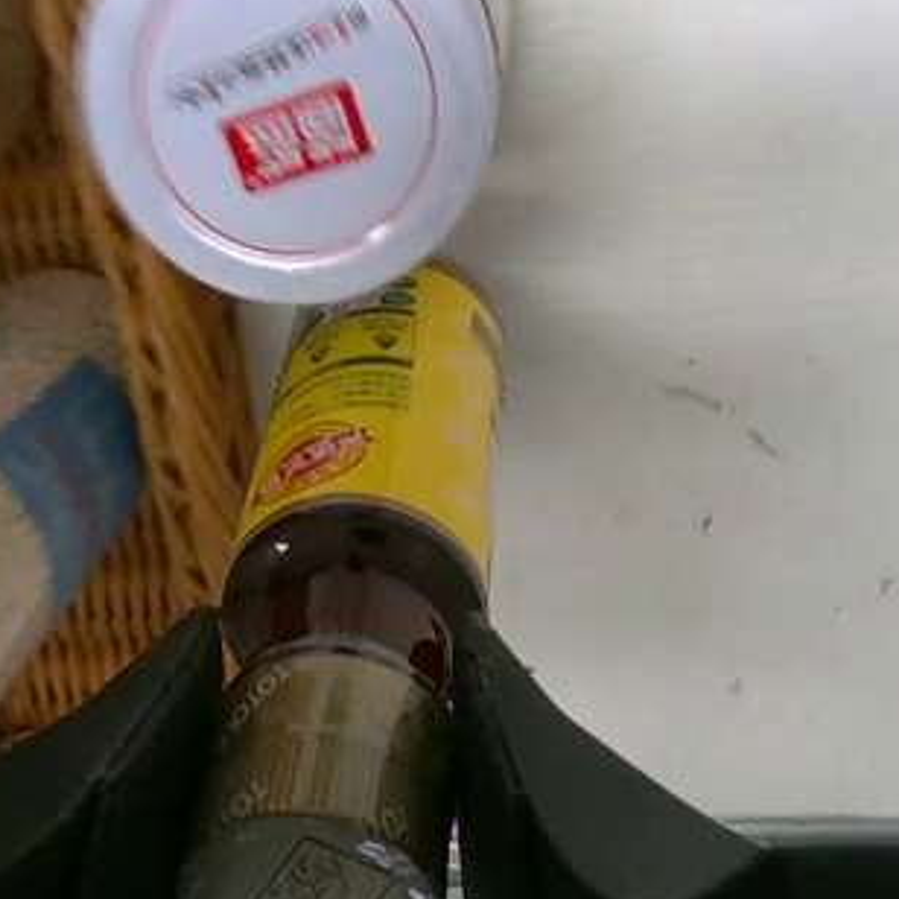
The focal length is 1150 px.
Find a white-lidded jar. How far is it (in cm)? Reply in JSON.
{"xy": [299, 24], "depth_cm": 15.9}
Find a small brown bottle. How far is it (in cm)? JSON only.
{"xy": [363, 547], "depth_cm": 15.0}
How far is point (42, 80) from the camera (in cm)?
25.3
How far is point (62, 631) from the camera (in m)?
0.33
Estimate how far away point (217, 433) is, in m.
0.24
